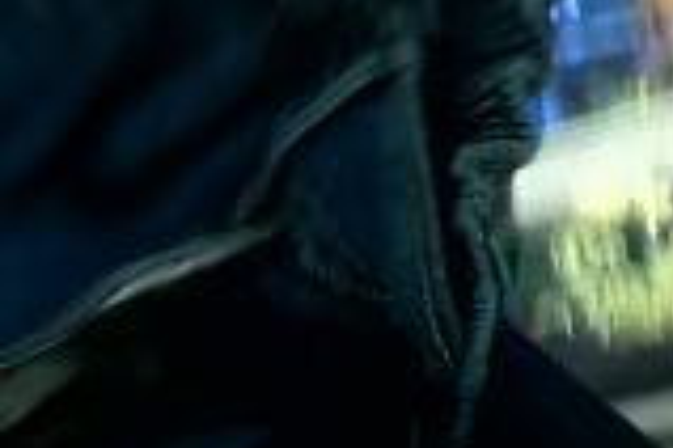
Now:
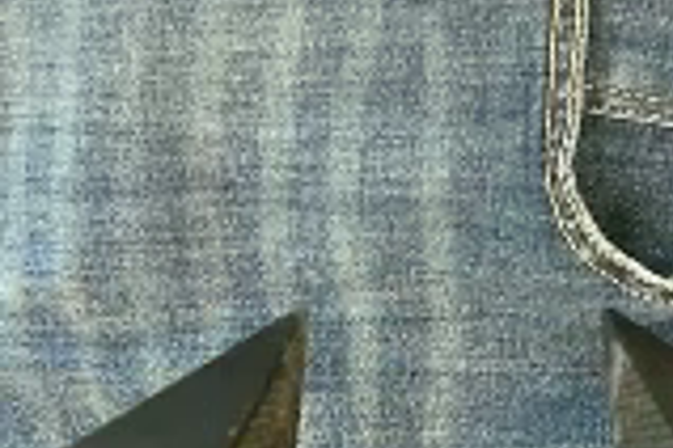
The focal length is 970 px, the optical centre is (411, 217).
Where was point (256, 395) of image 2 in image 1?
on the gripper
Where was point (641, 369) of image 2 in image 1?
on the gripper
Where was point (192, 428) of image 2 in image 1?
on the gripper
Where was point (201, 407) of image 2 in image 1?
on the gripper
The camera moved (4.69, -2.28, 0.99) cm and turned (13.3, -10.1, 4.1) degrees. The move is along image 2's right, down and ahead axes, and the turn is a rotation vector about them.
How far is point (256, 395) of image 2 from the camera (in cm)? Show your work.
Match in image 1: it moves with the camera, so can't triangulate
Depth ≈ 13.4 cm
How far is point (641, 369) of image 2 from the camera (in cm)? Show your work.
Match in image 1: it moves with the camera, so can't triangulate
Depth ≈ 13.8 cm
